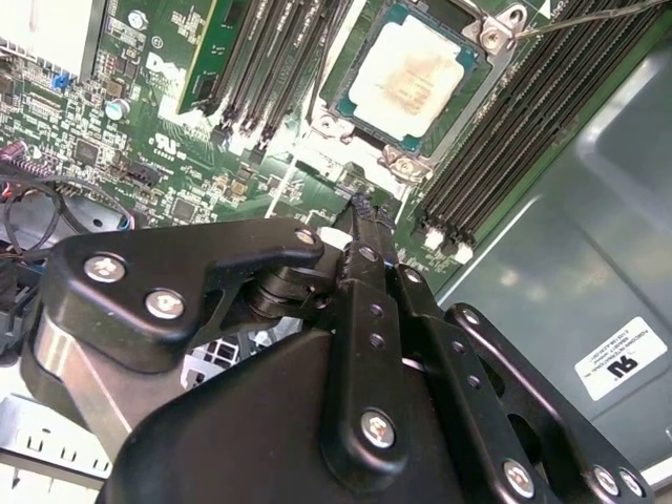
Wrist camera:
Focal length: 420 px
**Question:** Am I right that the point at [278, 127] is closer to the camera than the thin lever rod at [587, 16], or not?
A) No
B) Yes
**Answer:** A

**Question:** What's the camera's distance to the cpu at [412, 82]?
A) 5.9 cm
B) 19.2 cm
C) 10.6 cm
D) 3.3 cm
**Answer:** B

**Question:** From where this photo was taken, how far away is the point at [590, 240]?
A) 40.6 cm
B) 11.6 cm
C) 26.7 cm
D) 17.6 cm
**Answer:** D

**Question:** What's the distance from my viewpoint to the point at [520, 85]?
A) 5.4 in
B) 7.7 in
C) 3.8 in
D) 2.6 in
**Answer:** B

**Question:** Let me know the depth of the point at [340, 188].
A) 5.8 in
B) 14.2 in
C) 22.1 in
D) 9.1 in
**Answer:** D

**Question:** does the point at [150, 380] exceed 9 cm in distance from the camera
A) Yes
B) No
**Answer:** B

